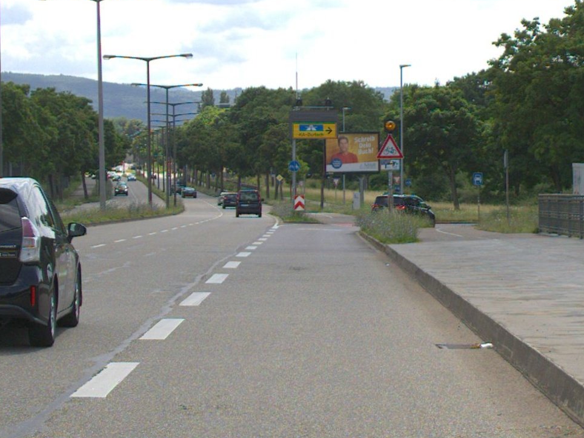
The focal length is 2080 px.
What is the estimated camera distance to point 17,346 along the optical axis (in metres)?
18.3

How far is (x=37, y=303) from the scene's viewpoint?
57.4 ft

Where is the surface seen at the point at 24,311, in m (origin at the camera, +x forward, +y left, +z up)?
(17.72, 2.28, -0.78)

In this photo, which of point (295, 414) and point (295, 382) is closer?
point (295, 414)

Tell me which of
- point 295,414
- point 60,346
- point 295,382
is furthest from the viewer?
point 60,346

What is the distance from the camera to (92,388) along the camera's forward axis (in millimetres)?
14750

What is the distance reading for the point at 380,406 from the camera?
45.5 ft

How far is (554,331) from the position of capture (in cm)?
1795

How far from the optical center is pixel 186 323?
21.4 m

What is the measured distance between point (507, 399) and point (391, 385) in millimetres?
1153

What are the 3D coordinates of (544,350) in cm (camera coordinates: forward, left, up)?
(1652, -201, -104)

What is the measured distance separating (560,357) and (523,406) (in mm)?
2114

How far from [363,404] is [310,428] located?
4.96 feet

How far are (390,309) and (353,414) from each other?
1096 centimetres

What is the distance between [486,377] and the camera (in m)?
15.9

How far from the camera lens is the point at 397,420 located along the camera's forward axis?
12977 millimetres

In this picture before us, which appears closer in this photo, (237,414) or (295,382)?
(237,414)

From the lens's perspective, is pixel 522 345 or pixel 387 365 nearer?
pixel 387 365

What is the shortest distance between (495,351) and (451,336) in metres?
1.93

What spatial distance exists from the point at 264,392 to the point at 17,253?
149 inches

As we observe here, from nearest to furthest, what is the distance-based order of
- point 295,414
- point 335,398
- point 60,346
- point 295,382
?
1. point 295,414
2. point 335,398
3. point 295,382
4. point 60,346

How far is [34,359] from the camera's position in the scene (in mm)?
17072

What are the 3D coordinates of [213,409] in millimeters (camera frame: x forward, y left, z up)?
(13553, 510, -1233)
